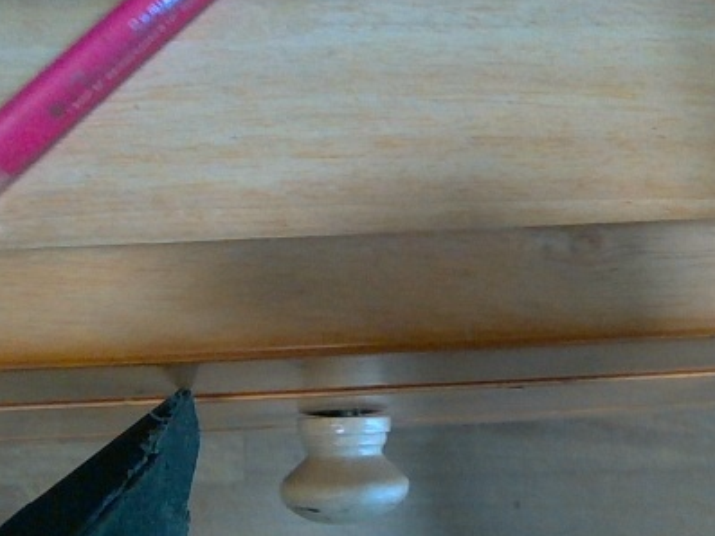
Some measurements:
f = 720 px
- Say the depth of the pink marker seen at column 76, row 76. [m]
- 0.201 m.
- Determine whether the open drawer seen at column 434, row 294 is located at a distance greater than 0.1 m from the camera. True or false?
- False.
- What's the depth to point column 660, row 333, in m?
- 0.086 m.
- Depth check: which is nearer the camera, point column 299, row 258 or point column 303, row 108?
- Point column 299, row 258.
